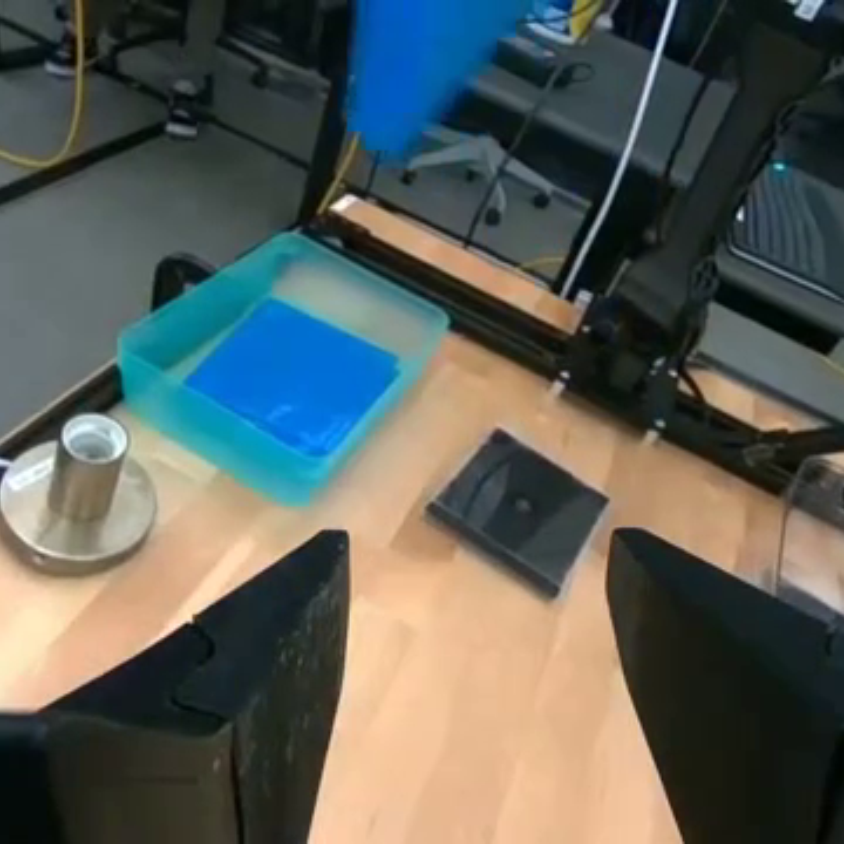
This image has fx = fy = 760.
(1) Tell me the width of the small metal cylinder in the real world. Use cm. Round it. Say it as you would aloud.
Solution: Four centimetres
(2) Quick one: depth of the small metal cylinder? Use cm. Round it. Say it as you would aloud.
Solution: Forty-seven centimetres
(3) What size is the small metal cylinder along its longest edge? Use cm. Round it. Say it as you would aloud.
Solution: Seven centimetres
